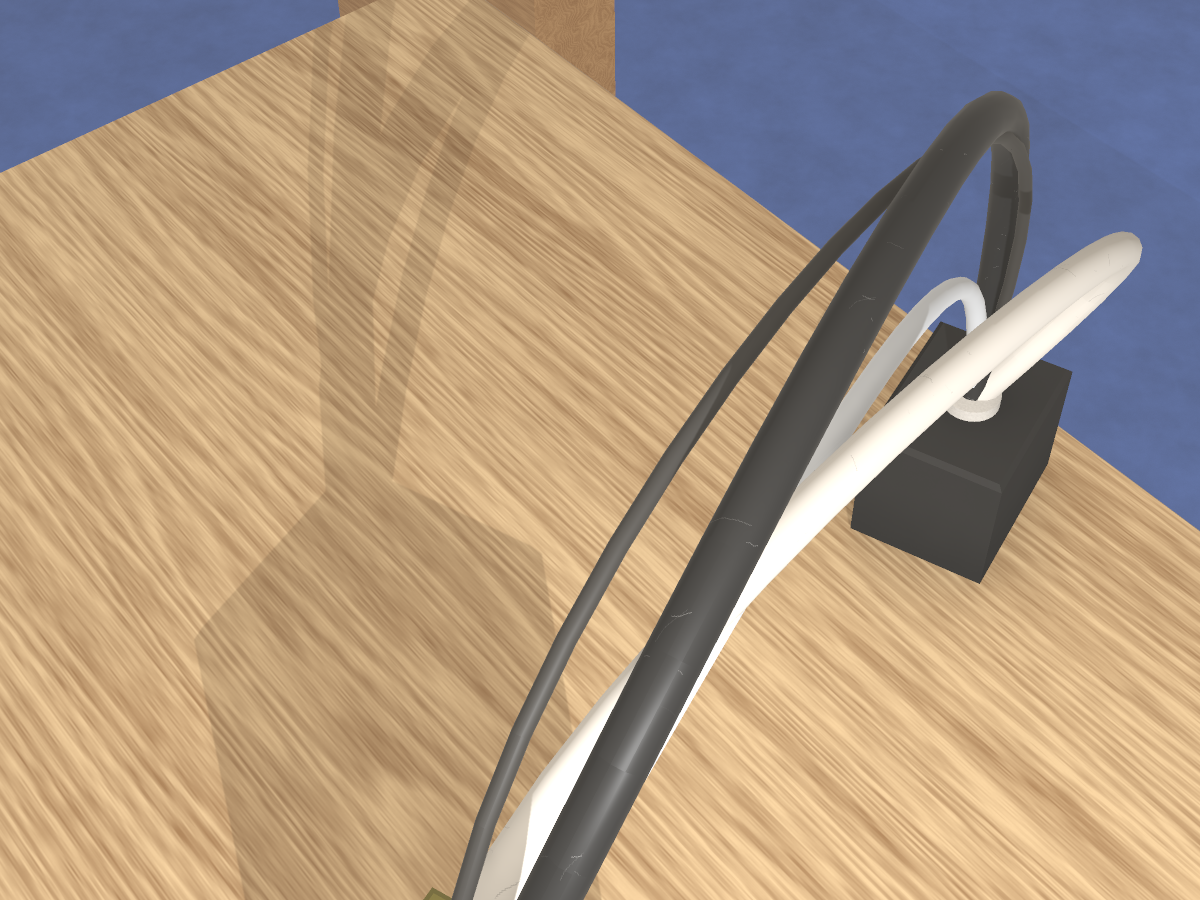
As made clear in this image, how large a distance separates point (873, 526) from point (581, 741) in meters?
0.325

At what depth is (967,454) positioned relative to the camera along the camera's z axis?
66.1cm

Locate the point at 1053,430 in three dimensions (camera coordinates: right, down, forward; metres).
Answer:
(0.180, -0.008, 0.708)

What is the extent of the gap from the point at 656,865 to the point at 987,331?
9.44 inches

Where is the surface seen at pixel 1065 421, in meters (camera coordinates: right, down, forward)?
(0.429, -0.026, 1.641)

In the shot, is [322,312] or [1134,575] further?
[322,312]

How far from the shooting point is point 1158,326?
1.721m

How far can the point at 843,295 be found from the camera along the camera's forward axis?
0.369 metres

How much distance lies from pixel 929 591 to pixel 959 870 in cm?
12.0

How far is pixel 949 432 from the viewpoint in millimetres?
668

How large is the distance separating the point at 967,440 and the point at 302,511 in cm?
26.6

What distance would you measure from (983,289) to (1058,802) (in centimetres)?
18.4

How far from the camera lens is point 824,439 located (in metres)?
0.452

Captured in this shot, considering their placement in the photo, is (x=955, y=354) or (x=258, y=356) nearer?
(x=955, y=354)

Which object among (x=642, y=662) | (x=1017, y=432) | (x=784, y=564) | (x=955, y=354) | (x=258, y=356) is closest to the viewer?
(x=642, y=662)

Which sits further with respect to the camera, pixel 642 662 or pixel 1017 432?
pixel 1017 432

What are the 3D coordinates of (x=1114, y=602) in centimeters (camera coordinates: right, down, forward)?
(19.8, 5.9, 68.8)

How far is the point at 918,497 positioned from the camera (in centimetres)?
67.7

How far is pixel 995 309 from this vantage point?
64.5 centimetres

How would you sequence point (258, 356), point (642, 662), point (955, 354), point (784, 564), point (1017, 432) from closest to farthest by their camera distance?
point (642, 662) < point (784, 564) < point (955, 354) < point (1017, 432) < point (258, 356)

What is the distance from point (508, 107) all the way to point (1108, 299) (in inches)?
39.80

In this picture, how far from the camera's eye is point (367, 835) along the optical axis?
62.5 centimetres

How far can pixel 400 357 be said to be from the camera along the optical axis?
780 millimetres
